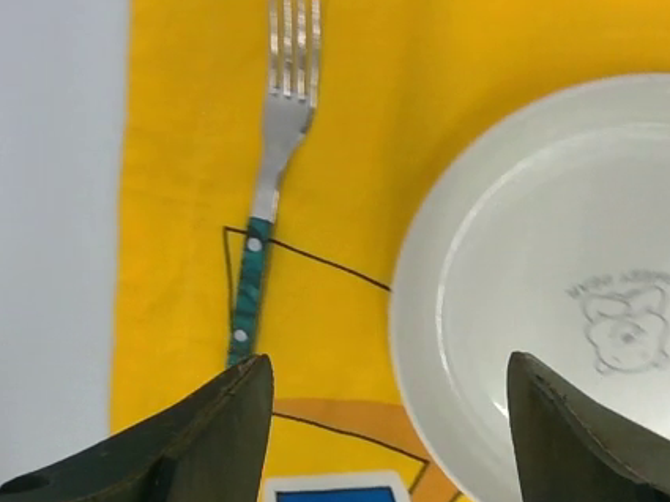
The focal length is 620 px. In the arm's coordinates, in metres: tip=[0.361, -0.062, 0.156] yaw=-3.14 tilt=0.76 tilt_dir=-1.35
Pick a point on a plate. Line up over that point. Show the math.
Plate: pixel (664, 234)
Where the gripper would land: (448, 296)
Error right in the image: about 0.089 m
Error up in the image: about 0.028 m
Image right, in the arm's axes = (cos(yaw), sin(yaw)) = (cos(-3.14), sin(-3.14)) = (-1.000, -0.002)
Image up, in the arm's axes = (-sin(yaw), cos(yaw)) = (0.002, -1.000)
Move = error right * image right + error up * image up = 0.089 * (-1.000, -0.002) + 0.028 * (0.002, -1.000) = (-0.089, -0.028) m
Target = tip + move = (0.361, -0.062) + (-0.089, -0.028) = (0.272, -0.090) m
Distance to move = sqrt((-0.089)^2 + (-0.028)^2) = 0.093 m
Lined up before moving (within 0.02 m)? 0.093 >= 0.02, so no
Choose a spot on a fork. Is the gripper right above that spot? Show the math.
Fork: pixel (297, 19)
Where the gripper would land: (448, 296)
Error right in the image: about -0.070 m
Error up in the image: about 0.123 m
Image right, in the arm's axes = (cos(yaw), sin(yaw)) = (cos(-3.14), sin(-3.14)) = (-1.000, -0.002)
Image up, in the arm's axes = (-sin(yaw), cos(yaw)) = (0.002, -1.000)
Move = error right * image right + error up * image up = -0.070 * (-1.000, -0.002) + 0.123 * (0.002, -1.000) = (0.070, -0.123) m
Target = tip + move = (0.361, -0.062) + (0.070, -0.123) = (0.431, -0.185) m
Distance to move = sqrt(0.070^2 + (-0.123)^2) = 0.142 m
Lined up (within 0.02 m)? 0.142 >= 0.02, so no
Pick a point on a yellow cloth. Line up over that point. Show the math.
Yellow cloth: pixel (464, 13)
Where the gripper would land: (448, 296)
Error right in the image: about 0.005 m
Error up in the image: about 0.120 m
Image right, in the arm's axes = (cos(yaw), sin(yaw)) = (cos(-3.14), sin(-3.14)) = (-1.000, -0.002)
Image up, in the arm's axes = (-sin(yaw), cos(yaw)) = (0.002, -1.000)
Move = error right * image right + error up * image up = 0.005 * (-1.000, -0.002) + 0.120 * (0.002, -1.000) = (-0.005, -0.120) m
Target = tip + move = (0.361, -0.062) + (-0.005, -0.120) = (0.356, -0.182) m
Distance to move = sqrt((-0.005)^2 + (-0.120)^2) = 0.120 m
Lined up before moving (within 0.02 m)? 0.120 >= 0.02, so no
